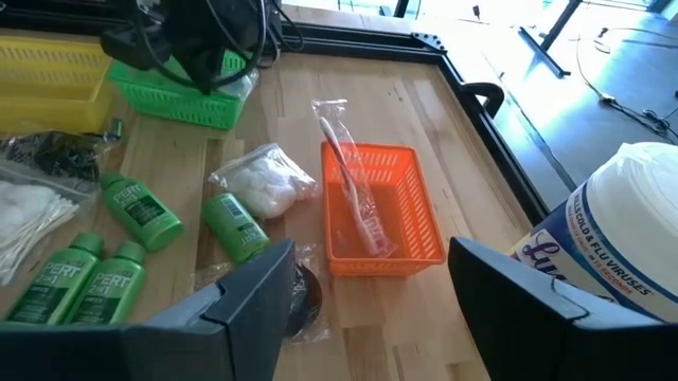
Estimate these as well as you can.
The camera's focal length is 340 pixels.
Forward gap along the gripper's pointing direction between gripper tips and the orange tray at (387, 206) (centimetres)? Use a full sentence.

In the pointing direction, the distance still to close between the jaws and the orange tray at (387, 206) is 28.3 cm.

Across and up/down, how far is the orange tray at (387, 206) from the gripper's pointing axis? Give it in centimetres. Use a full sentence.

To center the orange tray at (387, 206) on the tool axis, the gripper moves 3.9 cm right and 10.8 cm down.

